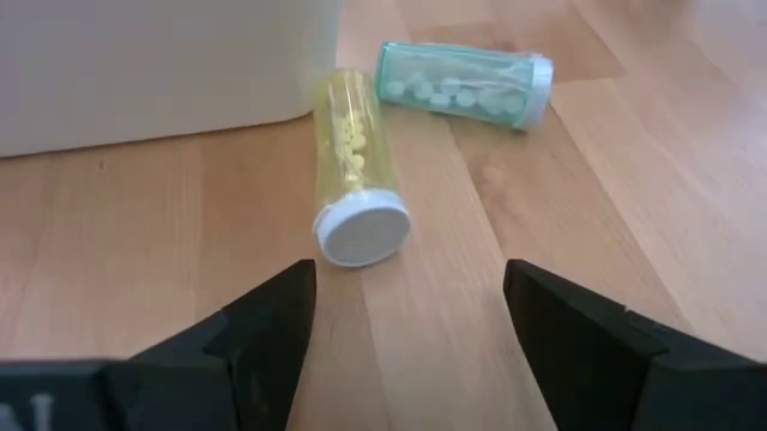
The TCP must translate sideways to align with the yellowish bottle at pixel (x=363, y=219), by 16 mm to the left.
